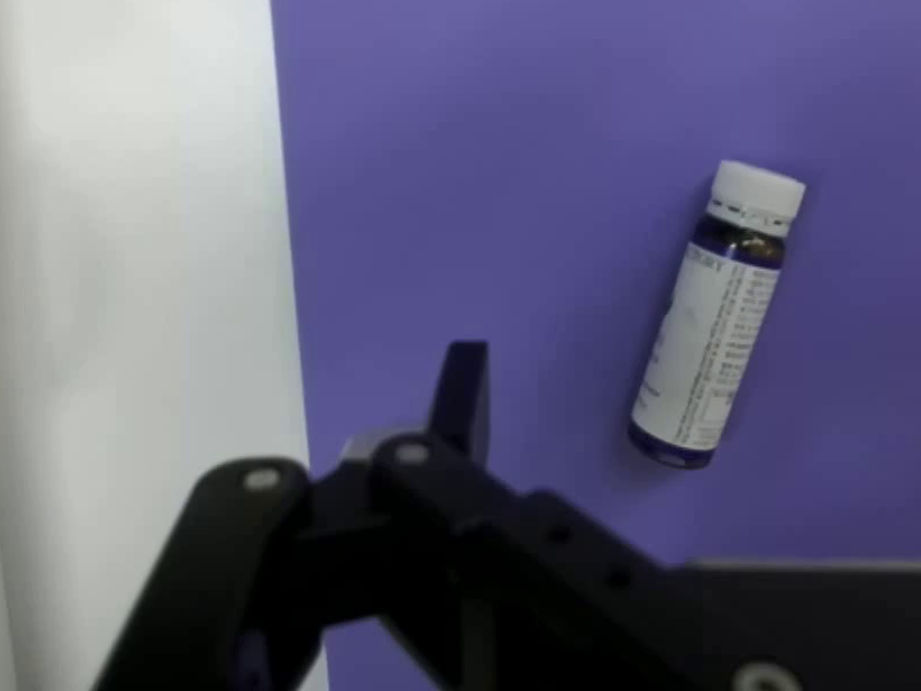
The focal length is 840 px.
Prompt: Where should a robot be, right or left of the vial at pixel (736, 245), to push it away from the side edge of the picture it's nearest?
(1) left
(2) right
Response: 2

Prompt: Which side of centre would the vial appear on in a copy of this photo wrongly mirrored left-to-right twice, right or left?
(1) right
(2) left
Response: 1

